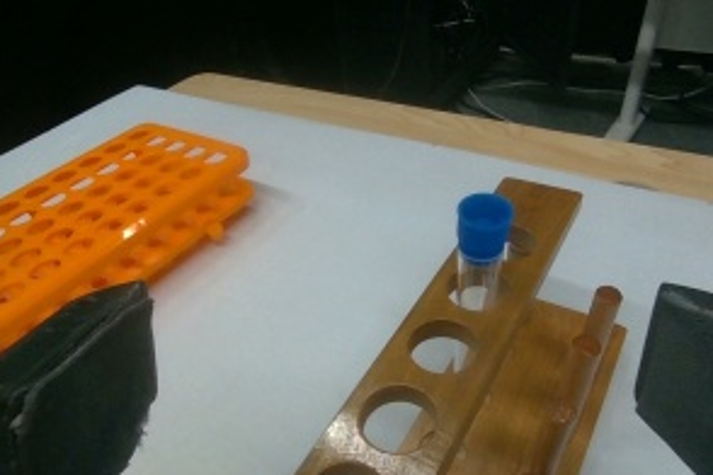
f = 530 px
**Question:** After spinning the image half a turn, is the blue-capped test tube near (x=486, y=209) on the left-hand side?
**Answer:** Yes.

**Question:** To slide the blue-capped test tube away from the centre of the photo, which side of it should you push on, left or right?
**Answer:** Left.

